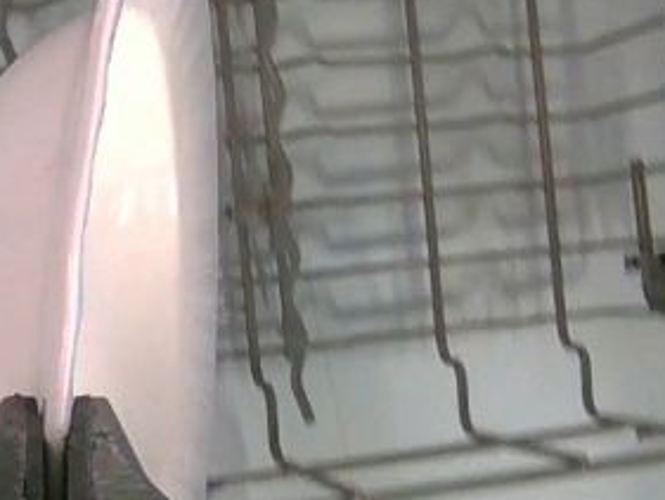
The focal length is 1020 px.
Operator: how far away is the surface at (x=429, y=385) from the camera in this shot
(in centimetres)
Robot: About 46.0 centimetres.
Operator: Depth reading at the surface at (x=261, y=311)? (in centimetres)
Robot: It's roughly 42.2 centimetres from the lens.
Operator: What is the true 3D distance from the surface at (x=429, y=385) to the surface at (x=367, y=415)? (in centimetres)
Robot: Best guess: 3.1 centimetres.
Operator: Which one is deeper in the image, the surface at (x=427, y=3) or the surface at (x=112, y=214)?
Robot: The surface at (x=427, y=3) lies farther out.
